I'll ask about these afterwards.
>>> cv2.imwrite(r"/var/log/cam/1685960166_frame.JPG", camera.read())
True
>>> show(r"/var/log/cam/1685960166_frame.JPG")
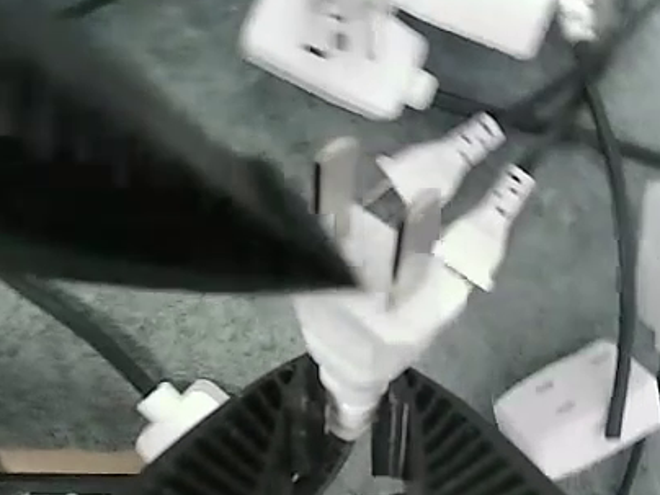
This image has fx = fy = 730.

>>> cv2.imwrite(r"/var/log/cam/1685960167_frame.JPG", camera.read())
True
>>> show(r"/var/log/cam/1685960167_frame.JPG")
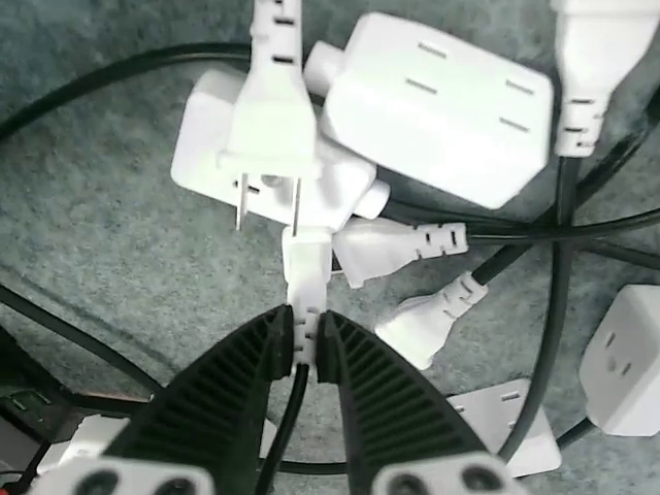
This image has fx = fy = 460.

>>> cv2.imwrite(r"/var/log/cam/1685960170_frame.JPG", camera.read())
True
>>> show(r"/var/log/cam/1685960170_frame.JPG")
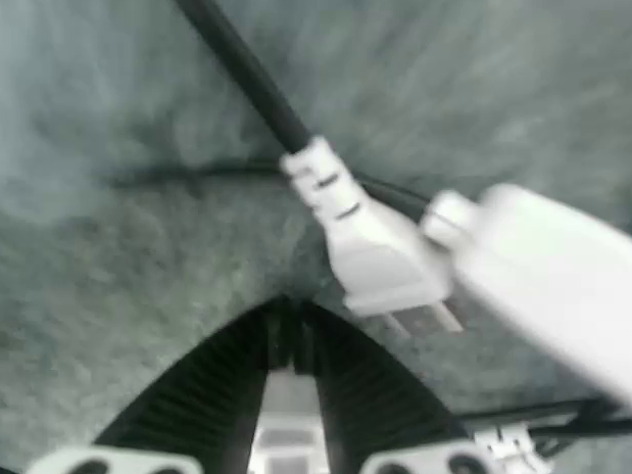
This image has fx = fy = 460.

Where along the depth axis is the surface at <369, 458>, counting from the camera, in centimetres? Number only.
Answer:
8.2
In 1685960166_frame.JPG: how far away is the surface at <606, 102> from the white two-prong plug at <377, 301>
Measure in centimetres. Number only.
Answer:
17.5
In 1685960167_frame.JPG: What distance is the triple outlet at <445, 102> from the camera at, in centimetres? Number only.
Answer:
10.2
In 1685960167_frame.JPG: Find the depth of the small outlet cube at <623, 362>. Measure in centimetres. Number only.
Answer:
14.8
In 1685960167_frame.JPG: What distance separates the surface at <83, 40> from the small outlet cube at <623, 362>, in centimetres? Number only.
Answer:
18.5
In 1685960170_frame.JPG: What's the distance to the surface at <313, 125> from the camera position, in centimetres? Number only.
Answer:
8.2
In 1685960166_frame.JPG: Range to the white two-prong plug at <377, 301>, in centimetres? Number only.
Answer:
10.0
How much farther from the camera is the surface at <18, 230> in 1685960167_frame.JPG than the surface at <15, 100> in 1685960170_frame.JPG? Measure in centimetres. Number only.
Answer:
8.2
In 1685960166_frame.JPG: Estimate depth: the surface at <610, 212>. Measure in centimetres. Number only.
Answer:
24.6
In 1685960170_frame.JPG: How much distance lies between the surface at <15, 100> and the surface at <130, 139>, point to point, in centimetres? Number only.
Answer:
2.1
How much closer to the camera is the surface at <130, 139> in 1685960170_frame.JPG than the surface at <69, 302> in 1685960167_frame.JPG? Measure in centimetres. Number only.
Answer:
9.8
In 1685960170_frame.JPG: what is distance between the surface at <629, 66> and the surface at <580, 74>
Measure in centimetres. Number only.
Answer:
0.8
